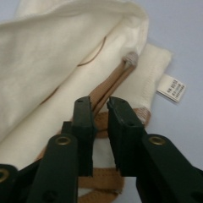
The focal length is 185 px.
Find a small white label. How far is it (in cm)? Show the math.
Pixel: (172, 88)
Edge pixels: (160, 82), (182, 94)
Span in pixels = √((182 − 160)² + (94 − 82)²) = 25 px
Real span ≈ 1.9 cm
Distance = focal length × real span / span in pixels = 185 × 1.9 / 25 = 14.1 cm
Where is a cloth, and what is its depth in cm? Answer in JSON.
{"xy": [32, 84], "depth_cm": 11.6}
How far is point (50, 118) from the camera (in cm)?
11.3
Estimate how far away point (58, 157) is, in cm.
6.1
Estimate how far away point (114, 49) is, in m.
0.148
